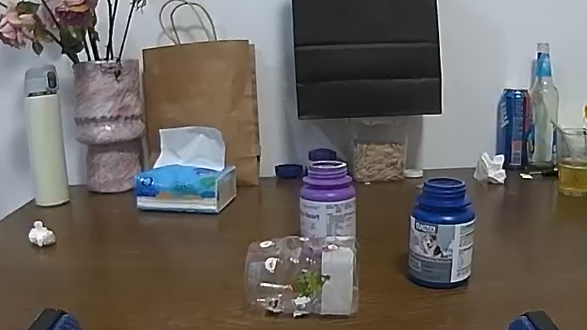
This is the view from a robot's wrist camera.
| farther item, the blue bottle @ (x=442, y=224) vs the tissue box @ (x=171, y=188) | The tissue box. |
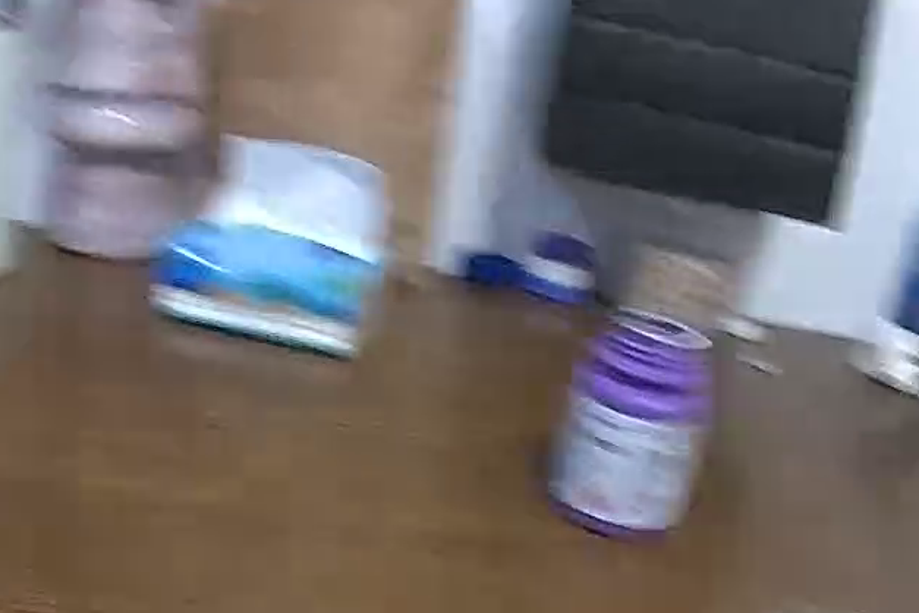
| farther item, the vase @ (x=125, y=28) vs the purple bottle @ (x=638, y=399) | The vase. |
